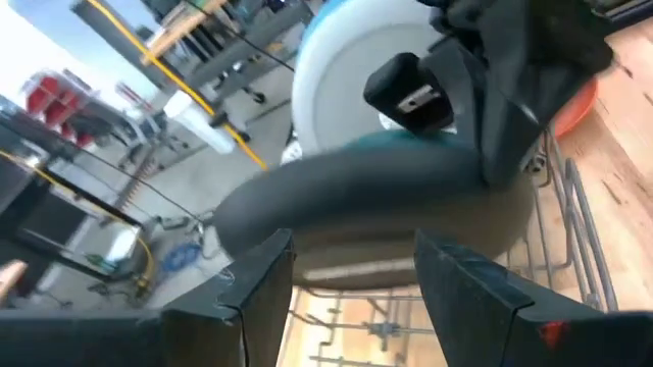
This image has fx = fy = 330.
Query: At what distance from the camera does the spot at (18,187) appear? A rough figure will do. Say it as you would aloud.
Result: seven feet
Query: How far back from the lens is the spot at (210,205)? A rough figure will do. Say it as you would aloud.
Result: nine feet
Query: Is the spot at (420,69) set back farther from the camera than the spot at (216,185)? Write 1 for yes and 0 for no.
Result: 0
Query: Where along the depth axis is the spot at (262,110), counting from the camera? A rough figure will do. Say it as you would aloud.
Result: ten feet
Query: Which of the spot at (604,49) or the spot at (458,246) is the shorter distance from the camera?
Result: the spot at (458,246)
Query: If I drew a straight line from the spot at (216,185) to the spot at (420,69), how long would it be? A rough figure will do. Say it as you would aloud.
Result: nine feet
